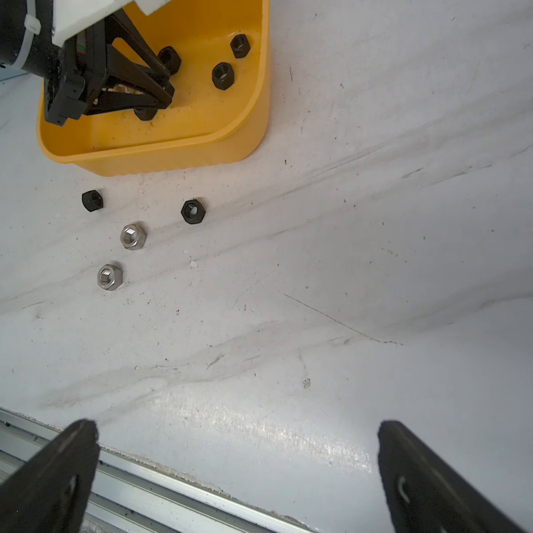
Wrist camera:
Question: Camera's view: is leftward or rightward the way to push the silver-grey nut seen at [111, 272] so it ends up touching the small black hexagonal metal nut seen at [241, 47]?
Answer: Rightward.

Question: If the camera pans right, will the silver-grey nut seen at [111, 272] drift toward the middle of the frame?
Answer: No.

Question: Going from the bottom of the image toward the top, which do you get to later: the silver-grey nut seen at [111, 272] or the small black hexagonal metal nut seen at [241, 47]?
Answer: The small black hexagonal metal nut.

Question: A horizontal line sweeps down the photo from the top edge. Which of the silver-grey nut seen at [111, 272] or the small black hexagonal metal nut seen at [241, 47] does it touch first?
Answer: The small black hexagonal metal nut.

